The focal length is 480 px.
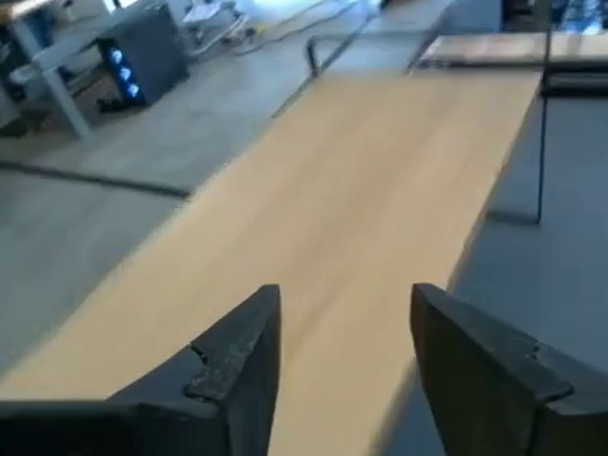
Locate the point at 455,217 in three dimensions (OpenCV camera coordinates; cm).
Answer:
(8.2, -0.6, 25.8)

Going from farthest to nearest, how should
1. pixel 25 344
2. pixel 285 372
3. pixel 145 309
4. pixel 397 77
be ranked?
pixel 25 344 → pixel 397 77 → pixel 145 309 → pixel 285 372

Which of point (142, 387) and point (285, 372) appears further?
point (285, 372)

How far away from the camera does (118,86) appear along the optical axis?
2.935 m

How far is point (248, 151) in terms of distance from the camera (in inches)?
14.47

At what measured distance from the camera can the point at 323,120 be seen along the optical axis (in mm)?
378

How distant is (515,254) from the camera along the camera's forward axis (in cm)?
41.8

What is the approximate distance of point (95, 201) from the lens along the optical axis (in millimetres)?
2270

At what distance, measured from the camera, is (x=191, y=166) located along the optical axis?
2291 millimetres

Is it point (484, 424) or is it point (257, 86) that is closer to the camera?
point (484, 424)

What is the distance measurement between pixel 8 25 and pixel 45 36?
0.851 feet

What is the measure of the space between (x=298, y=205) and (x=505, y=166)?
0.126 metres

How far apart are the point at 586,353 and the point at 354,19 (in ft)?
10.817

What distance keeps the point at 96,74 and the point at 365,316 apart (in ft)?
11.162

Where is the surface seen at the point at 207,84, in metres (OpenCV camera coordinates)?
(-0.615, -0.912, 3.026)

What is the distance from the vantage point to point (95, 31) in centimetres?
283.9

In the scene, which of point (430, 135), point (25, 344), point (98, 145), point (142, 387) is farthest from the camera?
point (98, 145)

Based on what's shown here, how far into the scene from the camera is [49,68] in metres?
2.685

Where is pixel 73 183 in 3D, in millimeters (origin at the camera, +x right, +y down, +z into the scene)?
(-1201, -231, 2469)

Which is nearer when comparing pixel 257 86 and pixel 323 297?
pixel 323 297

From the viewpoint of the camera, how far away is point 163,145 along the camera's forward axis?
254.3cm

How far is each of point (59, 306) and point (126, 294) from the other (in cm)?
168.8

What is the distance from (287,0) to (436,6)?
120.7cm
